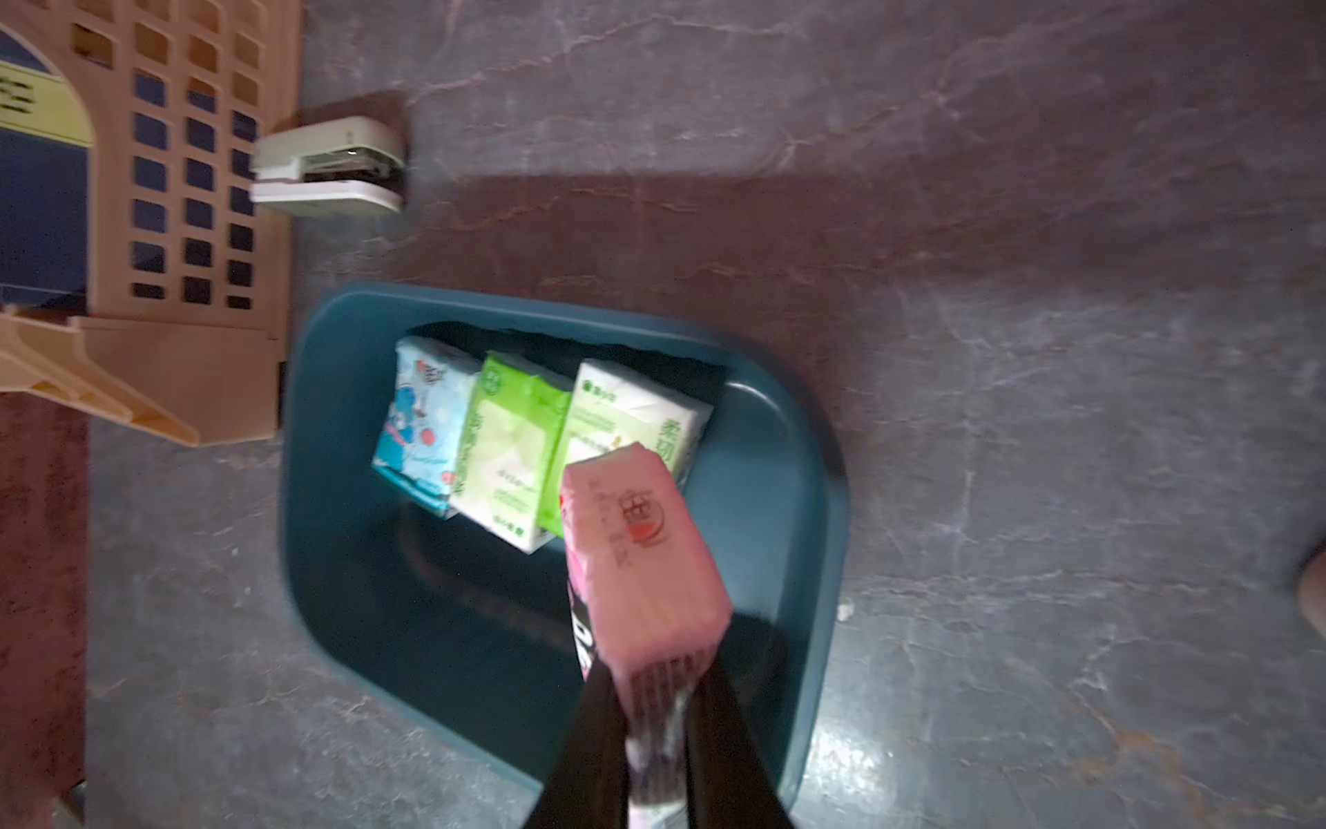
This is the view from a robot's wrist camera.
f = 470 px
- Compute the depth of the green packet at (522, 395) in camera coordinates.
- 8.2 inches, roughly.
- how long is the green packet at (522, 395)
- My estimate is 3.0 inches.
- How far is the dark teal storage box from me, looking through this camera?
- 10.0 inches from the camera.
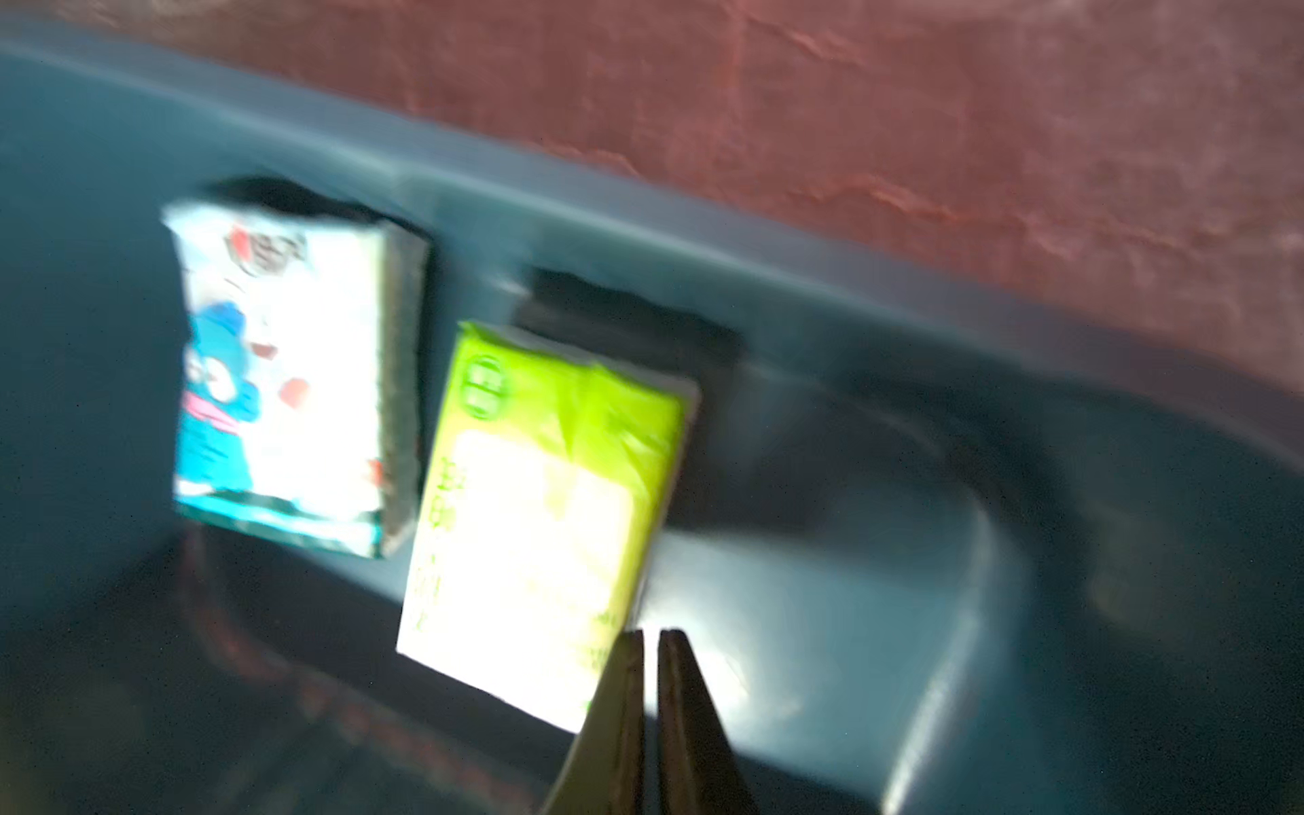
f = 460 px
- Compute the depth of the green packet in camera coordinates.
- 3.5 inches, roughly.
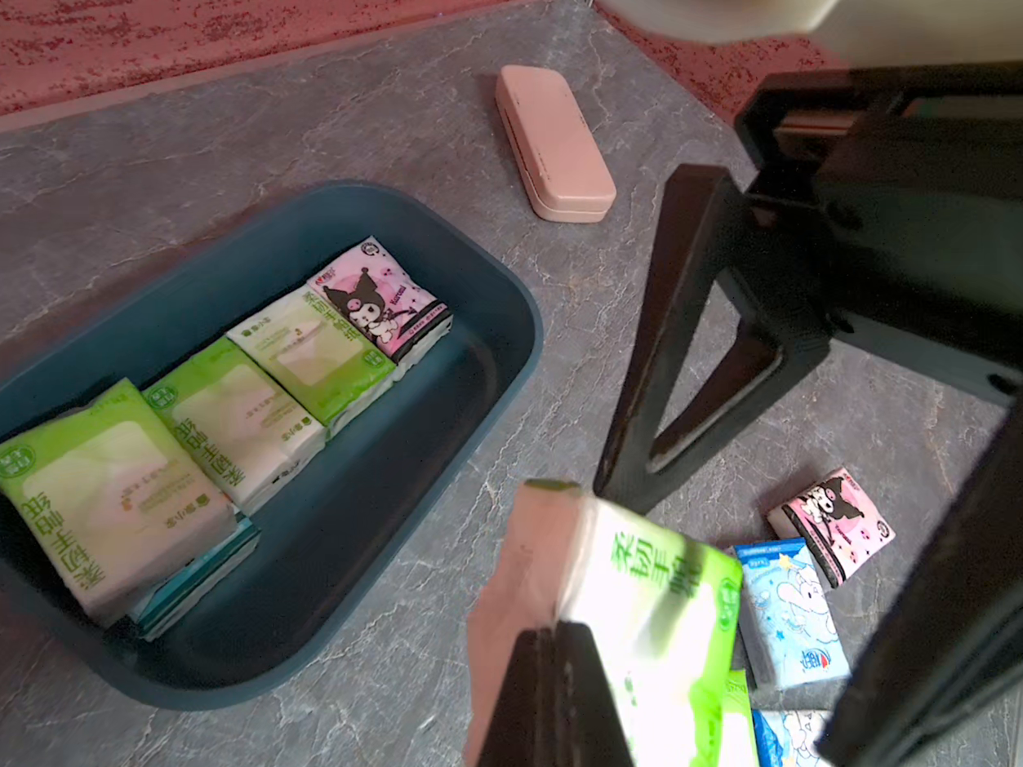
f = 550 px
- Compute the depth of the green packet at (121, 507) in camera coordinates.
- 8.2 inches, roughly.
